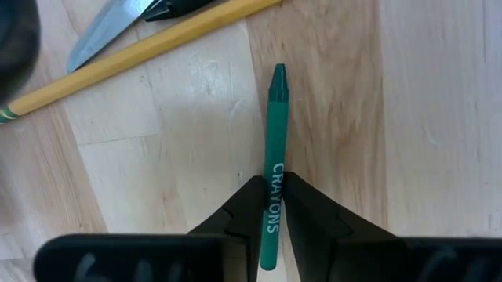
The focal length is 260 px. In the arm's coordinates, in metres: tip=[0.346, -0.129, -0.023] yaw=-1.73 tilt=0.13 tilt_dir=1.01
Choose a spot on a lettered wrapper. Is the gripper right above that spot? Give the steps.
Lettered wrapper: pixel (274, 176)
Going straight down, the gripper lands at: (276, 187)
Error right in the image ≈ 0.000 m
Error up in the image ≈ 0.014 m
Image right, in the arm's axes = (cos(yaw), sin(yaw)) = (cos(-1.73), sin(-1.73)) = (-0.159, -0.987)
Image up, in the arm's axes = (-sin(yaw), cos(yaw)) = (0.987, -0.159)
Move = error right · image right + error up · image up = 0.000 · (-0.159, -0.987) + 0.014 · (0.987, -0.159) = (0.014, -0.002) m
Target = tip + move = (0.346, -0.129) + (0.014, -0.002) = (0.360, -0.131) m
Distance to move = √(0.014² + (-0.002)²) = 0.014 m
Lined up (within 0.02 m)? 0.014 < 0.02, so yes
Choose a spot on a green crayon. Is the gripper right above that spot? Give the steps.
Green crayon: pixel (275, 134)
Going straight down, the gripper lands at: (276, 187)
Error right in the image ≈ -0.001 m
Error up in the image ≈ 0.029 m
Image right, in the arm's axes = (cos(yaw), sin(yaw)) = (cos(-1.73), sin(-1.73)) = (-0.159, -0.987)
Image up, in the arm's axes = (-sin(yaw), cos(yaw)) = (0.987, -0.159)
Move = error right · image right + error up · image up = -0.001 · (-0.159, -0.987) + 0.029 · (0.987, -0.159) = (0.029, -0.004) m
Target = tip + move = (0.346, -0.129) + (0.029, -0.004) = (0.375, -0.133) m
Distance to move = √(0.029² + (-0.004)²) = 0.029 m
Lined up (within 0.02 m)? 0.029 ≥ 0.02, so no
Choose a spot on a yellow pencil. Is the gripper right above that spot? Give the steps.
Yellow pencil: pixel (141, 51)
Going straight down, the gripper lands at: (276, 187)
Error right in the image ≈ -0.042 m
Error up in the image ≈ 0.055 m
Image right, in the arm's axes = (cos(yaw), sin(yaw)) = (cos(-1.73), sin(-1.73)) = (-0.159, -0.987)
Image up, in the arm's axes = (-sin(yaw), cos(yaw)) = (0.987, -0.159)
Move = error right · image right + error up · image up = -0.042 · (-0.159, -0.987) + 0.055 · (0.987, -0.159) = (0.061, 0.033) m
Target = tip + move = (0.346, -0.129) + (0.061, 0.033) = (0.407, -0.096) m
Distance to move = √(0.061² + 0.033²) = 0.069 m
Lined up (within 0.02 m)? 0.069 ≥ 0.02, so no
